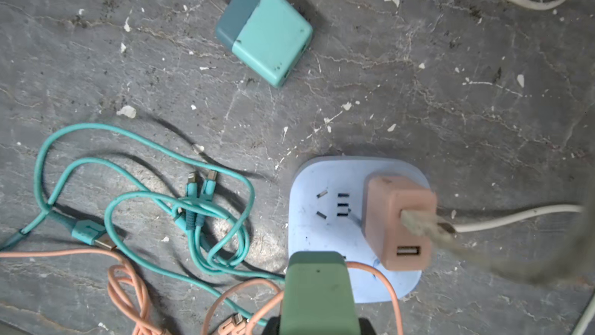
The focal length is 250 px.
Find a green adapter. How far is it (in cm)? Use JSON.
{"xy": [263, 29], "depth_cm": 14.9}
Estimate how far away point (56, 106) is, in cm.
17.3
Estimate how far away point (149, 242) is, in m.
0.198
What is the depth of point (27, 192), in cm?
18.4
